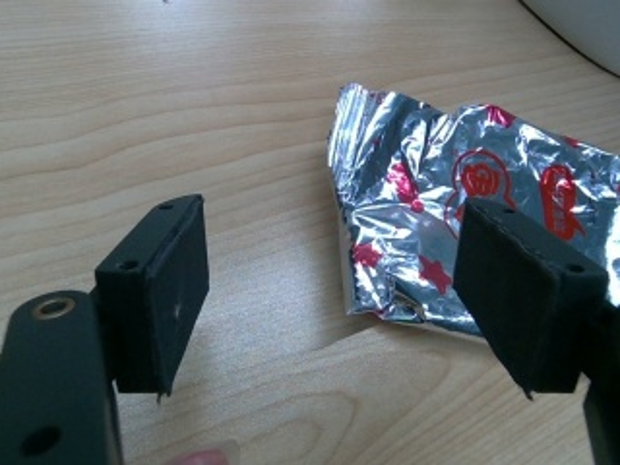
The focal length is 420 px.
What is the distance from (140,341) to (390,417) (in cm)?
8.4

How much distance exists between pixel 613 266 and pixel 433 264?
0.077 meters

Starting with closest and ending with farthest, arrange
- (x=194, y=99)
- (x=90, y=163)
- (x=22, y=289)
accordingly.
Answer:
(x=22, y=289) → (x=90, y=163) → (x=194, y=99)

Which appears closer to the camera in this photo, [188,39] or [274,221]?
[274,221]

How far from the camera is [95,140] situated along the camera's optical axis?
0.158 metres

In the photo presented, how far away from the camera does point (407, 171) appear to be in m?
0.164

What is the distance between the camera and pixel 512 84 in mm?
239

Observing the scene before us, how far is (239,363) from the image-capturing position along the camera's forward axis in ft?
0.413

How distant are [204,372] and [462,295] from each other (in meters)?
0.075

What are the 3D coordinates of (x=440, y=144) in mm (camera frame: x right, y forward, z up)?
(53, 170, 36)

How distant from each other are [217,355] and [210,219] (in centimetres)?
4.9

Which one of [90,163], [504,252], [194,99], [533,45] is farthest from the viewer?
[533,45]

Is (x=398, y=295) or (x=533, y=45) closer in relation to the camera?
(x=398, y=295)

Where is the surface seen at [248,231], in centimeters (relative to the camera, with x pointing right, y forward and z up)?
(-2.2, 15.1, 0.0)

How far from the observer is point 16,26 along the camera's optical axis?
18.1cm

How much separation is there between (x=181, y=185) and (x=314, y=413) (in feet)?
0.302

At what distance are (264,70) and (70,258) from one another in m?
0.121

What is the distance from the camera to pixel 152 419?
0.113m

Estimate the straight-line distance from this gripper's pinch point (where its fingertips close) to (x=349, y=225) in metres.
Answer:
0.035

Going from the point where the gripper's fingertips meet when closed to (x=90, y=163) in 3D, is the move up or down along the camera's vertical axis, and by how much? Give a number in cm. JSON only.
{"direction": "up", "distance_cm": 2.1}

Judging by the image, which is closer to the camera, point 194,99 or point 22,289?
point 22,289

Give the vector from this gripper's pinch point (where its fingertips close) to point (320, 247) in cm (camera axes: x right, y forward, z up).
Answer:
(0.0, 4.6, -1.0)

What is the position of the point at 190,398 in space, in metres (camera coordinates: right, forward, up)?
(-0.034, 0.118, -0.047)

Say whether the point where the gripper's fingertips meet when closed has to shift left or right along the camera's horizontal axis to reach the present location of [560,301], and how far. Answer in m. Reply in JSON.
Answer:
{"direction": "right", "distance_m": 0.039}

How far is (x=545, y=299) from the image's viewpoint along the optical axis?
74 mm

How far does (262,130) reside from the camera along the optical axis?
178 millimetres

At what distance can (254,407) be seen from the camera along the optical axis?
12.0 centimetres
